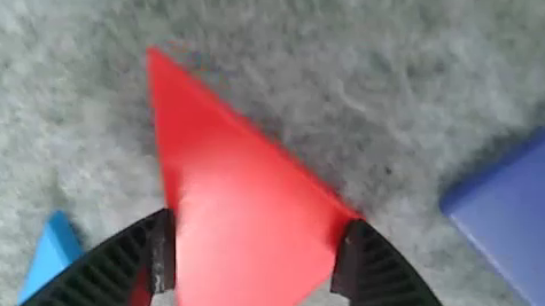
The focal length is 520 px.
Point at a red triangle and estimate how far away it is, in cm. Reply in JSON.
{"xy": [261, 225], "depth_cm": 12.2}
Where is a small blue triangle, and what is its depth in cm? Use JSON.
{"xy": [59, 246], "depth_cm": 13.4}
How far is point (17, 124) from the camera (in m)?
0.136
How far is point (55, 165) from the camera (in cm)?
13.7
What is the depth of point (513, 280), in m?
0.117
